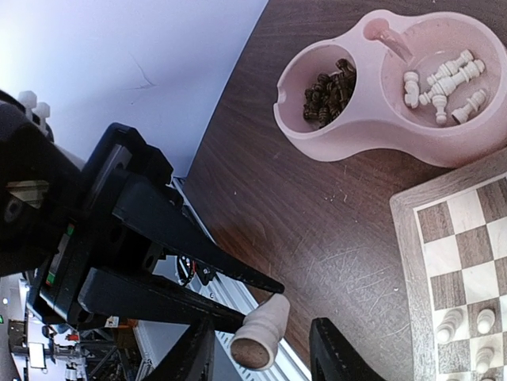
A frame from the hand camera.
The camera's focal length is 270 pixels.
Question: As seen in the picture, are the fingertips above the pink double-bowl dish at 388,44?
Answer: no

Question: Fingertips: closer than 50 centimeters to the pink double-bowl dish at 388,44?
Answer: yes

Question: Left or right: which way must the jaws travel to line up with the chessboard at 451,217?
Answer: right

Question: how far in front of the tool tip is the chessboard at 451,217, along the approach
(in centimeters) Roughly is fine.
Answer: 10 centimeters

